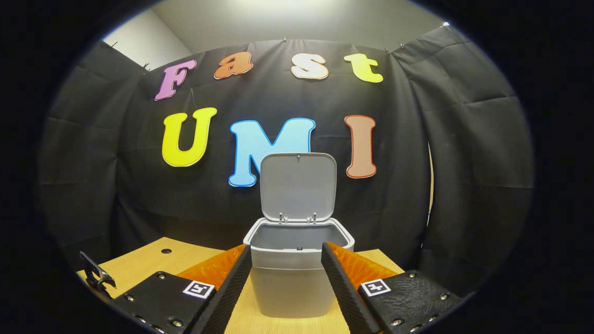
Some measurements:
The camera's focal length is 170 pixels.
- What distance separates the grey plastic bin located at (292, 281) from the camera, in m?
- around 0.224 meters
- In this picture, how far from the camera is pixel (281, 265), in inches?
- around 8.7 inches
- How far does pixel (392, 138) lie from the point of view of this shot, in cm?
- around 66.2 centimeters
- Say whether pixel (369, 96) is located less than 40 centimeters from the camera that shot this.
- no
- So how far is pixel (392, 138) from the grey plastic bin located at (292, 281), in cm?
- around 73.1 centimeters
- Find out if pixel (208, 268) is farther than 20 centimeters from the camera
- no
